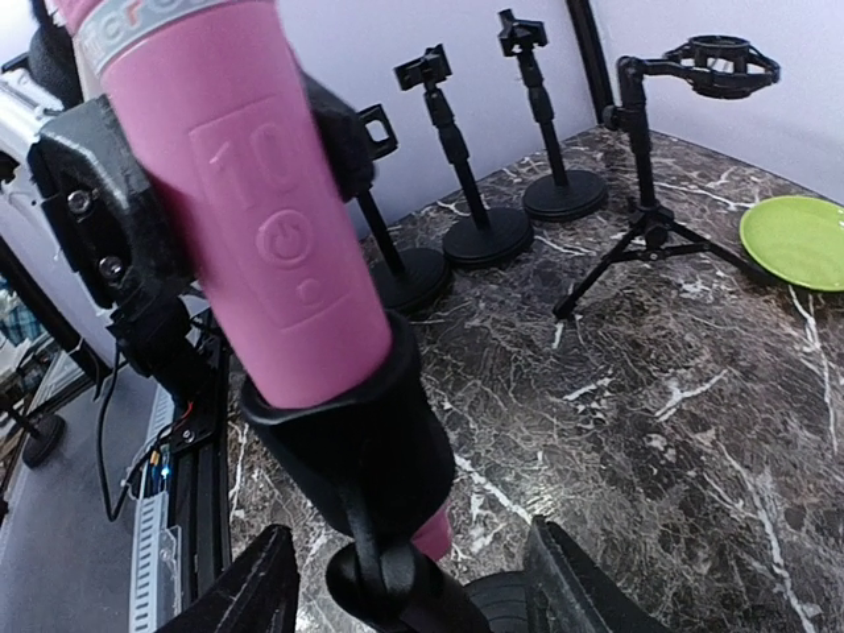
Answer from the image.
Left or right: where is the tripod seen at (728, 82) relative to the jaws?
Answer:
Right, no doubt.
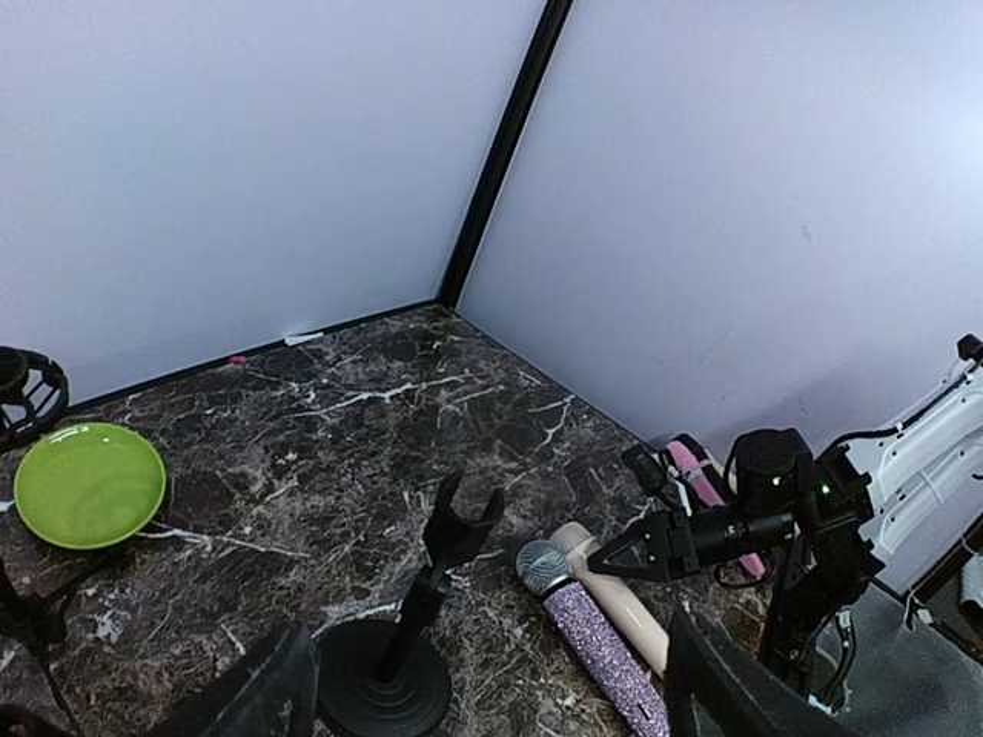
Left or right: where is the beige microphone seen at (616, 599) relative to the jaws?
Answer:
Right, no doubt.
